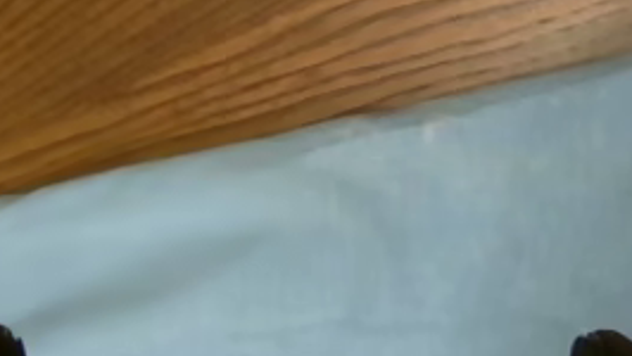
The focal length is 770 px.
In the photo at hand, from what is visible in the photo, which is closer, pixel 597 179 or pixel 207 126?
pixel 597 179

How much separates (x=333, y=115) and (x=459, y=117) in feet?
0.17

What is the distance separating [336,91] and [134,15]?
10.2 centimetres

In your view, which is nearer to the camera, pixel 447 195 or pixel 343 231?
pixel 447 195

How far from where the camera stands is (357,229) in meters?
0.30

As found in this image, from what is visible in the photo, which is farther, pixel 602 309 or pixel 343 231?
pixel 343 231

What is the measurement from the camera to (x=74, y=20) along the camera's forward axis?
0.35m

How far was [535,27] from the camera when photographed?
0.857 feet

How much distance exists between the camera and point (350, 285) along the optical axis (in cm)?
31.0

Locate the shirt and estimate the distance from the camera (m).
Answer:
[326, 259], 0.313 m

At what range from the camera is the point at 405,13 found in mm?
281

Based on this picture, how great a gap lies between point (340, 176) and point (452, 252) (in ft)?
0.17

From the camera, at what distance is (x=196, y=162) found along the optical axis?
334 millimetres

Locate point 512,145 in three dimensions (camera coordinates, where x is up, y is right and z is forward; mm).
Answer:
(12, 68, 272)

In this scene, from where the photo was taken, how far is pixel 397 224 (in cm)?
29.6

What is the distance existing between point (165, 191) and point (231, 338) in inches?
2.75

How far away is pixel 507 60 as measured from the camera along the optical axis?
268 mm

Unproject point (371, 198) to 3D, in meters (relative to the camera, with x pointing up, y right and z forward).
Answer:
(-0.007, 0.021, 0.300)
